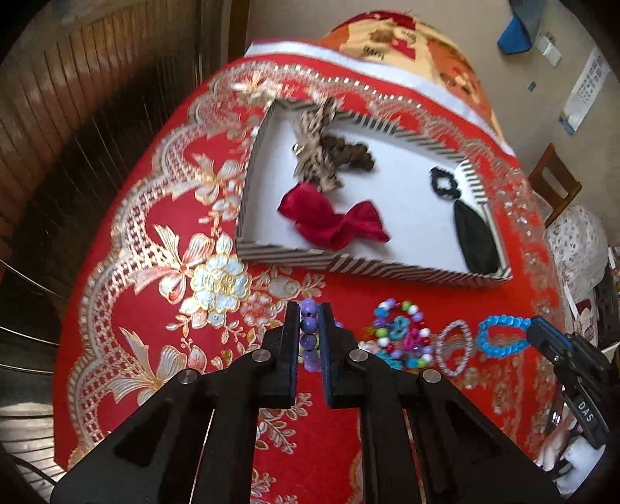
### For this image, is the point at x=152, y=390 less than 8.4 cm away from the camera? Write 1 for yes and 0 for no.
0

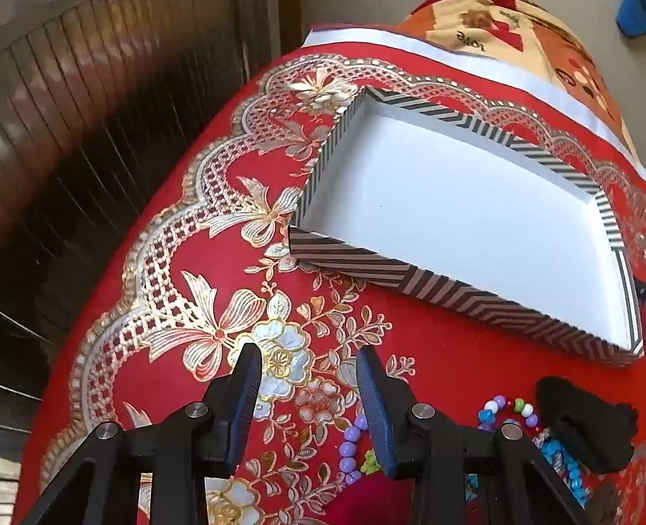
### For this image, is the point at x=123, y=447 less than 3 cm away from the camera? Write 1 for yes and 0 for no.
0

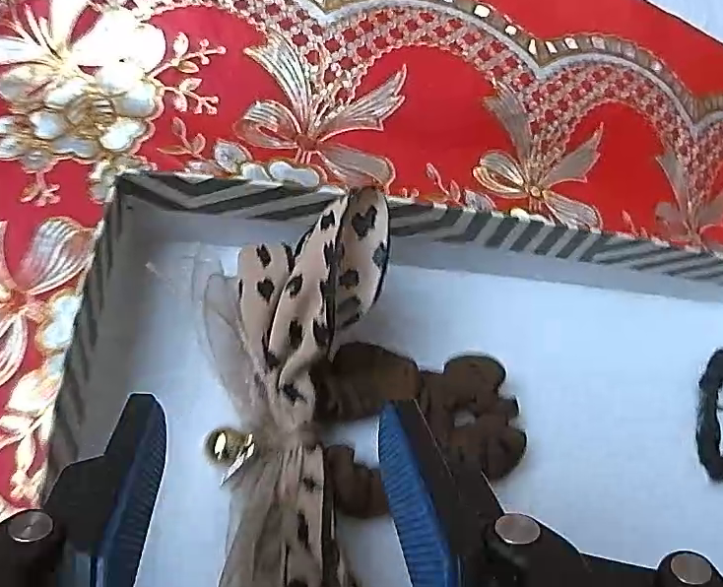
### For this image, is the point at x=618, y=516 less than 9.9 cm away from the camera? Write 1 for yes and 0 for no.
0

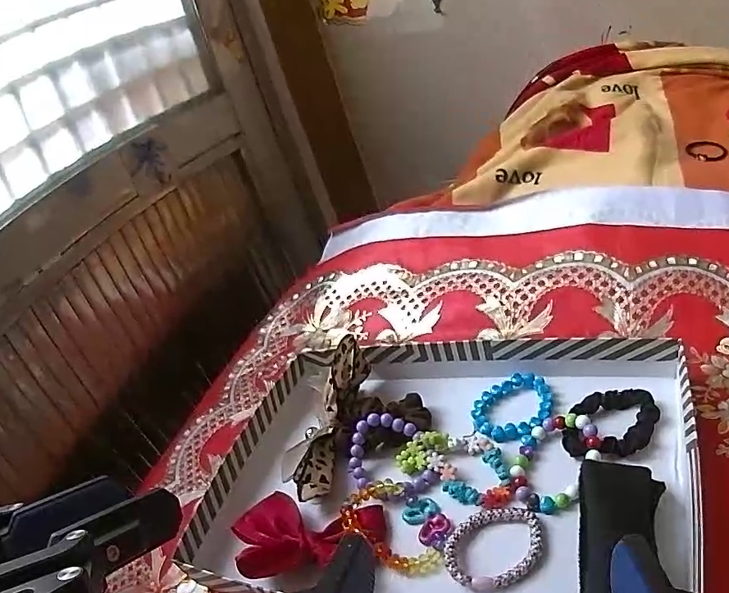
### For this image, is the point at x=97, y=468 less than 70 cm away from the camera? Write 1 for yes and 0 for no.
1

